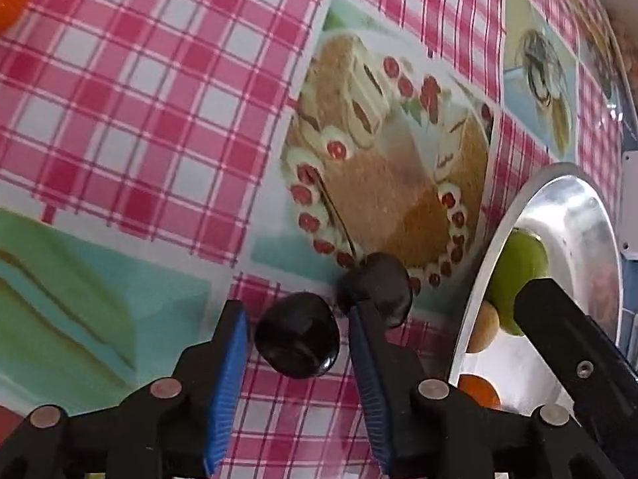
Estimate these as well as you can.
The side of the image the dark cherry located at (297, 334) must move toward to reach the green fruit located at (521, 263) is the right.
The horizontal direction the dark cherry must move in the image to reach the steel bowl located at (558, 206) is right.
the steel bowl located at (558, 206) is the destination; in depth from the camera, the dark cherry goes farther
